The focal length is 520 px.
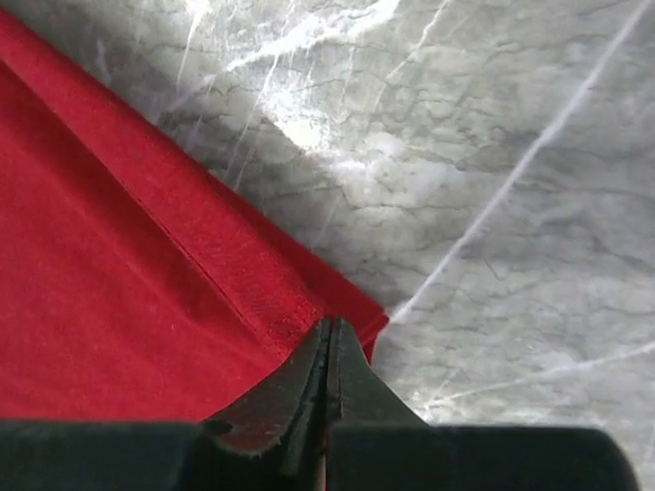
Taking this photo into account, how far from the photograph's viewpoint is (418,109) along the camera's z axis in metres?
0.155

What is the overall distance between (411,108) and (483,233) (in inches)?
1.89

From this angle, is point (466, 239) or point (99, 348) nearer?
point (466, 239)

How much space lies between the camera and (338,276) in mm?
188

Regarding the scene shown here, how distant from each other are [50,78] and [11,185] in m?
0.051

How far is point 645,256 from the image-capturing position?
163 millimetres

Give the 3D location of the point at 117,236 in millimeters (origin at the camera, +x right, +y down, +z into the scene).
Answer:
(-76, -3, 191)

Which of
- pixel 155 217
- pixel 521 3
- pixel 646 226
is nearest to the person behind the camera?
pixel 521 3

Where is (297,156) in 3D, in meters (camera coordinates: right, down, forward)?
(-0.010, -0.028, 0.169)

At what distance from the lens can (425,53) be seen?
147 millimetres

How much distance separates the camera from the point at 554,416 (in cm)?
20.3

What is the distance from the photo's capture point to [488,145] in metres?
0.156

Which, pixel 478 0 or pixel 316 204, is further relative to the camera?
pixel 316 204

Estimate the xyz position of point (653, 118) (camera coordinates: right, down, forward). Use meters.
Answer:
(0.093, -0.036, 0.143)

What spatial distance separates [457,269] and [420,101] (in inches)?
2.34

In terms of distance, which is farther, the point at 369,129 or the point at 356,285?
the point at 356,285

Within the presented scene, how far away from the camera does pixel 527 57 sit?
14.2 centimetres

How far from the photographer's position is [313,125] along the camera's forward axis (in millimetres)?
163

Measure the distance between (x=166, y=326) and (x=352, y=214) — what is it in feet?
0.308

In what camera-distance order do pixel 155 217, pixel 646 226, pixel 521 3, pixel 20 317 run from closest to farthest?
pixel 521 3 → pixel 646 226 → pixel 155 217 → pixel 20 317

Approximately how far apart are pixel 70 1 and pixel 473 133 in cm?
12.6

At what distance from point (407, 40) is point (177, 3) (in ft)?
0.219

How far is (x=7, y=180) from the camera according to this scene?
0.633 ft
